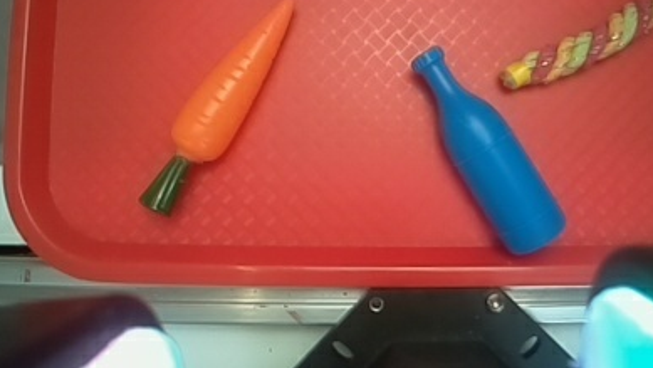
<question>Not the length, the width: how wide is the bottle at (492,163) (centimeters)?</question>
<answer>approximately 3.5cm</answer>
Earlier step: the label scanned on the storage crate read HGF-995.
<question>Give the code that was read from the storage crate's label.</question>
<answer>HGF-995</answer>
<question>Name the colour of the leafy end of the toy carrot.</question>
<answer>Dark green</answer>
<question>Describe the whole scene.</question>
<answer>A red tray with rounded corners and a textured surface holds a toy carrot, a blue bottle and a twisted multicoloured item that runs out of view at the right. Dark, blurry gripper parts show along the bottom of the photo, in front of a metal rail and a pale surface.</answer>
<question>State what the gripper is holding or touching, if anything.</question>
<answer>Nothing</answer>
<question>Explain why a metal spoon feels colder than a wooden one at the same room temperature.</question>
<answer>Metal conducts heat away from your hand faster than wood does.</answer>
